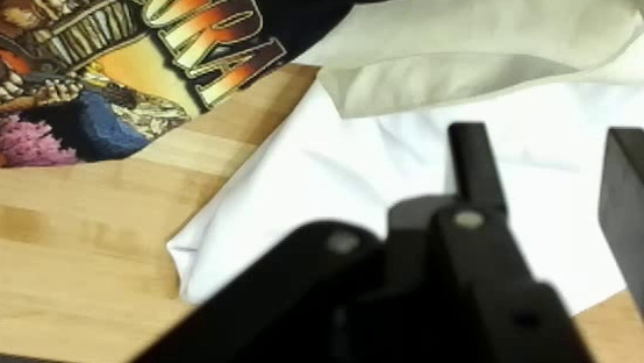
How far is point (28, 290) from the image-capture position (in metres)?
0.564

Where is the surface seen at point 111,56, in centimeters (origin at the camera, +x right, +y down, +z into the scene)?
(-8.8, -5.3, 36.4)

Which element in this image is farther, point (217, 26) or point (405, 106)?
point (405, 106)

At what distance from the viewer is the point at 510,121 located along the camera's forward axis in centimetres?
51.6

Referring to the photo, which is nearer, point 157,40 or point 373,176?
point 157,40

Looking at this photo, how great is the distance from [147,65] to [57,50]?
36 mm

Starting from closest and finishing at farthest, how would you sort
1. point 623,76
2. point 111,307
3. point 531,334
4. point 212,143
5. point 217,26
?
point 531,334, point 217,26, point 623,76, point 212,143, point 111,307

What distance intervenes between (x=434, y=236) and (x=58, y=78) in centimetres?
28.0

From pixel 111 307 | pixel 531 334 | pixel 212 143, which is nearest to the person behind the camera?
pixel 531 334

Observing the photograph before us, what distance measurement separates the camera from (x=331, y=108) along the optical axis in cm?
47.9

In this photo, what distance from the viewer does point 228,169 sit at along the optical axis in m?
0.519

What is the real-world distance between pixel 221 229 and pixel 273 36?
17.3 cm

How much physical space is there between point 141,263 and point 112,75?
0.699 ft

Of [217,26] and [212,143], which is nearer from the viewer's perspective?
[217,26]

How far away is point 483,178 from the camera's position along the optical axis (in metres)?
0.144

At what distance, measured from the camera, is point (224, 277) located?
528mm

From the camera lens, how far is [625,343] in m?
0.655

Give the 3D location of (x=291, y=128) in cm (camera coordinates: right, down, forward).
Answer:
(-1.7, -3.0, 48.0)

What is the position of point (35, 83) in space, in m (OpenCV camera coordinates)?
(-0.120, -0.042, 0.370)

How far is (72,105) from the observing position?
0.380m

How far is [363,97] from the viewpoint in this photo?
468 mm

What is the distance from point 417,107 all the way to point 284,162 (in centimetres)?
8.4

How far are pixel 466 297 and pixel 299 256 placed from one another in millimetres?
26
